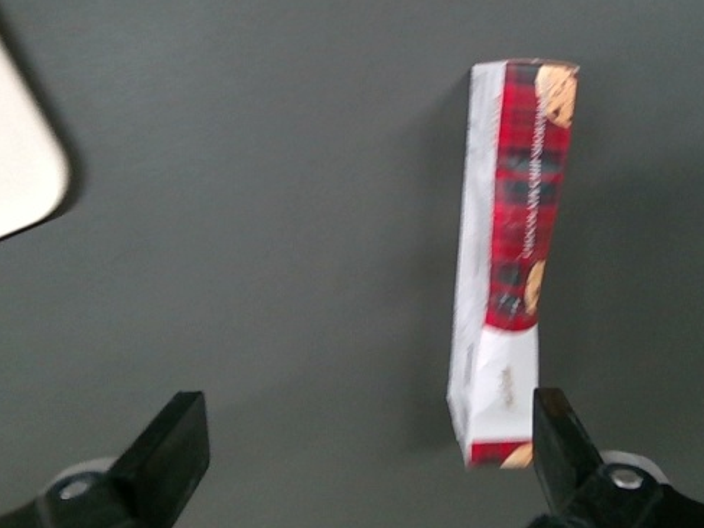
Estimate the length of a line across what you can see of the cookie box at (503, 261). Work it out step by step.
True span ≈ 22.8 cm
Edges: (482, 465), (525, 60)
Span in pixels = √((525 - 482)² + (465 - 60)²) = 407 px
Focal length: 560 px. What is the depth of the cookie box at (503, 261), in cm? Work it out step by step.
Distance from the camera = focal length × true span / span in pixels = 560 × 22.8 / 407 = 31.4 cm
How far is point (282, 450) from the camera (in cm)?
40.0
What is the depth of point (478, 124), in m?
0.338
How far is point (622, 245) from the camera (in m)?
0.399
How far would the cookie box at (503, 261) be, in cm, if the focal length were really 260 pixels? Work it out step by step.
Distance from the camera = focal length × true span / span in pixels = 260 × 22.8 / 407 = 14.6 cm
